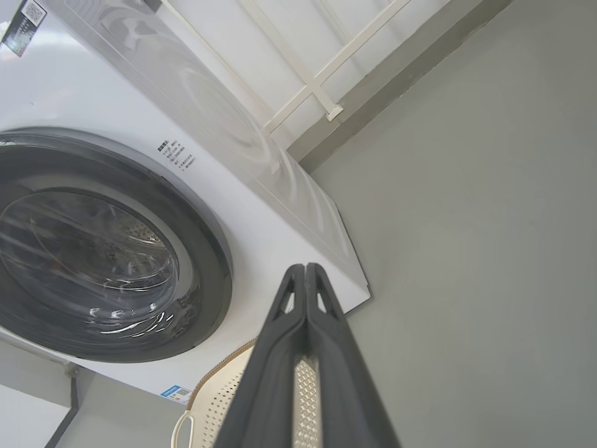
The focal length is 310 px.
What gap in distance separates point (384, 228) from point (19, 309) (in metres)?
0.756

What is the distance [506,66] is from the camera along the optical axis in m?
0.808

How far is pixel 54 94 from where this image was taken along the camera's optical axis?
0.351m

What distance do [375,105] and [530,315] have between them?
91.4 centimetres

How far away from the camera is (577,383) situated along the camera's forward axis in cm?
34.7

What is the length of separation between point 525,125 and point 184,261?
731mm

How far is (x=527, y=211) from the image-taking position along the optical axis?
1.711 ft

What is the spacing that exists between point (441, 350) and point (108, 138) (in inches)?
22.48

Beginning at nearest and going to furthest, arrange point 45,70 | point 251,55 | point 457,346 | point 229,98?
point 45,70
point 457,346
point 229,98
point 251,55

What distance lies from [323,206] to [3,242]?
1.982 ft

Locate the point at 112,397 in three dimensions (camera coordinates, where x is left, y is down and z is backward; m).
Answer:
(0.754, 0.704, -1.211)

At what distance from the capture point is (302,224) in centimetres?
53.7

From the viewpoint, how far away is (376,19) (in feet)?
3.428

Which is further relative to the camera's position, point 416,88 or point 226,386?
point 416,88

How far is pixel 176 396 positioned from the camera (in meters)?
0.748

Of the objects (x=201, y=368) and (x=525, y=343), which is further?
(x=201, y=368)

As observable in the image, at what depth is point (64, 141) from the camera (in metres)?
0.357

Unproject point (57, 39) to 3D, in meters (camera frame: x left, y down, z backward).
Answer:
(0.266, -0.204, -0.321)

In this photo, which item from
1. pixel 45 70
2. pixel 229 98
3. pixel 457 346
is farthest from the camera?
pixel 229 98

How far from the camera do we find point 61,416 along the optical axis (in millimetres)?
1358

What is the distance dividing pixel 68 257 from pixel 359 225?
642 mm

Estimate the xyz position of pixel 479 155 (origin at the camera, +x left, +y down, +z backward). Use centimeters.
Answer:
(-40.1, -15.3, -68.0)
